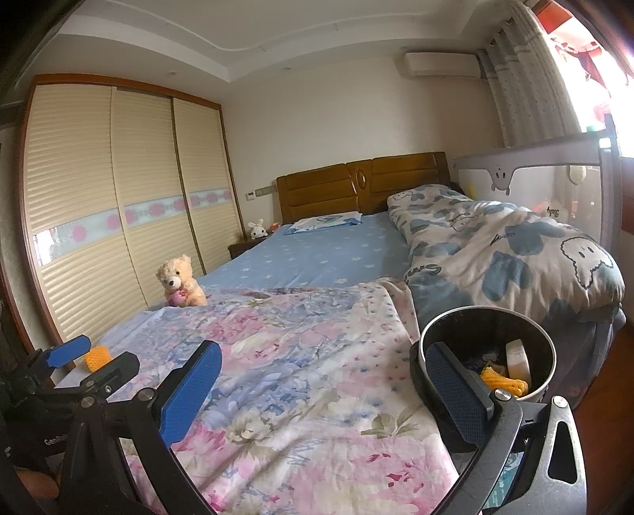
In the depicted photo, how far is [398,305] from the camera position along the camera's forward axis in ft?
1.550

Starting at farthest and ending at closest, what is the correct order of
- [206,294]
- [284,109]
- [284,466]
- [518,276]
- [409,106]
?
[284,109]
[409,106]
[206,294]
[518,276]
[284,466]

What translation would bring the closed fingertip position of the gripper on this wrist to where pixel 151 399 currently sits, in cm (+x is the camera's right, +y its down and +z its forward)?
(-6.2, 0.9, -6.7)

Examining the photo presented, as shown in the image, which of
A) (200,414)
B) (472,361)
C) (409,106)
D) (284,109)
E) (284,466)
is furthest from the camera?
(284,109)

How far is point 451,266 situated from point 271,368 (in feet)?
1.373

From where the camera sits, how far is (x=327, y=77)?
2006mm

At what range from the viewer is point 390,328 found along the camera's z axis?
380 millimetres

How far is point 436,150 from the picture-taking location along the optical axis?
2018 millimetres

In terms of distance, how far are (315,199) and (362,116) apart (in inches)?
40.13

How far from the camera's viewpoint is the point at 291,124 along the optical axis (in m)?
2.279

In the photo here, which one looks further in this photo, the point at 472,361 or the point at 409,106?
the point at 409,106

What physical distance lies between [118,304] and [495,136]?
3.589m

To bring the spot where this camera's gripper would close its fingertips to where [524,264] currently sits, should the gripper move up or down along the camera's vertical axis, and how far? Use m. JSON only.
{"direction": "up", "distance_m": 0.053}

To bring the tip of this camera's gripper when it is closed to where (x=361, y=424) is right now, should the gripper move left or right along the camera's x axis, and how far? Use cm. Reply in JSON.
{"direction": "right", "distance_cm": 4.0}

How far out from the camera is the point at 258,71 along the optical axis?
5.890 feet

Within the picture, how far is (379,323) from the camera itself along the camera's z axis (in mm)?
404

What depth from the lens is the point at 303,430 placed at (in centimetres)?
22.2

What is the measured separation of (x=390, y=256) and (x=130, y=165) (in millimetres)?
1936

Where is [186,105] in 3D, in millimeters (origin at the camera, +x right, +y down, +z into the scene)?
(-1404, -1717, 1795)

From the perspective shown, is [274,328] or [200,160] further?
[200,160]

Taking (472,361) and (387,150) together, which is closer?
(472,361)

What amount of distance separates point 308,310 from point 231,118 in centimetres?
289.4

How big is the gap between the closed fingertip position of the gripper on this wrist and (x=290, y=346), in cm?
28.3

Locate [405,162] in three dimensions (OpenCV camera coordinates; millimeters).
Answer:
(804, -1062, 2109)

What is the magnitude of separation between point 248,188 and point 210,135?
80.3 cm

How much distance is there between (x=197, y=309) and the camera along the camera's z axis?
0.638 metres

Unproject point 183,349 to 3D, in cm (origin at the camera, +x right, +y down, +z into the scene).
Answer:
(-29.5, 16.3, 43.8)
